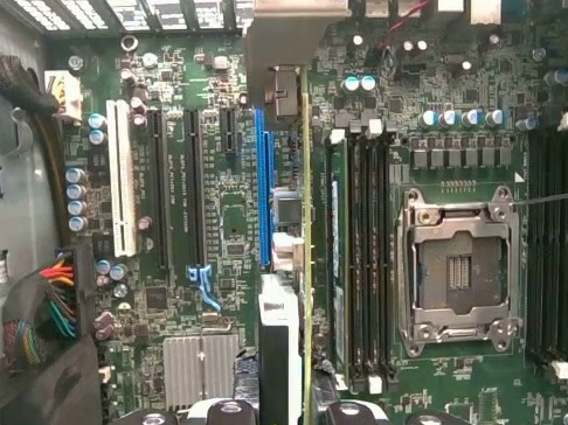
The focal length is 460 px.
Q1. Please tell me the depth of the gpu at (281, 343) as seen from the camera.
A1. 12.5 centimeters

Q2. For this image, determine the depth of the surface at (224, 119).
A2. 26.0 centimeters

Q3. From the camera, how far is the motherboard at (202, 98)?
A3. 26.6 centimeters

